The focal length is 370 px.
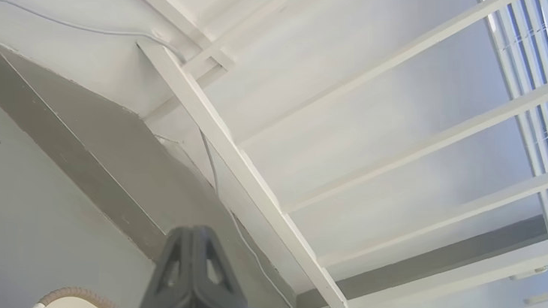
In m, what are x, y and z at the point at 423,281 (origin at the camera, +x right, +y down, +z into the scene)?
(0.374, 0.324, 0.995)

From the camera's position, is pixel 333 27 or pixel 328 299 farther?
pixel 328 299

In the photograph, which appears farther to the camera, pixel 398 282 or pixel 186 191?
pixel 398 282

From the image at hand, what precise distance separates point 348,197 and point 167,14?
27.24 inches

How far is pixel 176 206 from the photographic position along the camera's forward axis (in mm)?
811

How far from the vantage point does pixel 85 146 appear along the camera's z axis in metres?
0.62

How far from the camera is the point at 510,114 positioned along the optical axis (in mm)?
786

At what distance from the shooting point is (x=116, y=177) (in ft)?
2.19

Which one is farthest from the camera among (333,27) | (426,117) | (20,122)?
(426,117)

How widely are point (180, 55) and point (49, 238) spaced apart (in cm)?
41.6

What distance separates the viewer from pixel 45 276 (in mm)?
504

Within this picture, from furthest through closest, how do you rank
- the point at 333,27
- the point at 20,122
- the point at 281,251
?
the point at 281,251 > the point at 333,27 > the point at 20,122

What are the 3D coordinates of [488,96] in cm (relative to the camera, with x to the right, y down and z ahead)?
(47.6, -12.7, 94.2)

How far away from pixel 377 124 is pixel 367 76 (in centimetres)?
27.3

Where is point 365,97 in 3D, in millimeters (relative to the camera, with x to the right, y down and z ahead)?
(213, -134, 951)

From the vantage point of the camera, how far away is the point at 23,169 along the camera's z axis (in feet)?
1.84

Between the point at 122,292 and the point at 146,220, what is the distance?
14.8cm

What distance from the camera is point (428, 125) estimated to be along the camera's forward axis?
3.231 feet

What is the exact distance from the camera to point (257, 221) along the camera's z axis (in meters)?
1.09

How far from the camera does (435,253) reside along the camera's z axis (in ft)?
3.60

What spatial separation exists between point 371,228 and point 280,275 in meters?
0.31

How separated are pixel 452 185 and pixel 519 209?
15.9 centimetres
